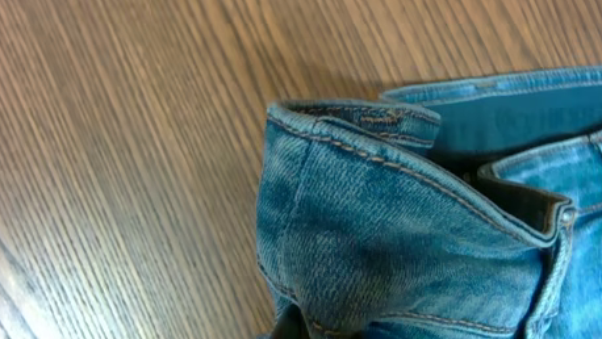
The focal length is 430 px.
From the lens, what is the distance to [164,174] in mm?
216

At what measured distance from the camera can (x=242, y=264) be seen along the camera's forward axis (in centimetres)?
21.7

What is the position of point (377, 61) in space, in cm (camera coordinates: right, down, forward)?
(3.9, -5.5, 21.7)

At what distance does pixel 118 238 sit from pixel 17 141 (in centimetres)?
6.8

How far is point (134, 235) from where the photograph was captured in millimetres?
216

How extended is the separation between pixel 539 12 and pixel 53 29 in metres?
0.25

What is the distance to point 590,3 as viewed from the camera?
0.22m

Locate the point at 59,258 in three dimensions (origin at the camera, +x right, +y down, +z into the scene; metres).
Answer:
(-0.119, 0.044, 0.215)

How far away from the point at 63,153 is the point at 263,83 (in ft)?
0.34

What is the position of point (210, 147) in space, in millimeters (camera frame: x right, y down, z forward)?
(-45, -11, 216)

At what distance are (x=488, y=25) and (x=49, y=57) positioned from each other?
221 mm

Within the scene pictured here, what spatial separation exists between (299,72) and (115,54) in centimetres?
9.1

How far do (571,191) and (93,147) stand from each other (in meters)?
0.24

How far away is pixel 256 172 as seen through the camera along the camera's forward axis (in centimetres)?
21.7

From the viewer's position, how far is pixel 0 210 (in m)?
0.21

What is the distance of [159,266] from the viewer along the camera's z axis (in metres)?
0.22

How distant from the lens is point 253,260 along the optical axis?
0.22 metres

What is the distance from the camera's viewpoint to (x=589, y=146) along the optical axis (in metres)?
0.21
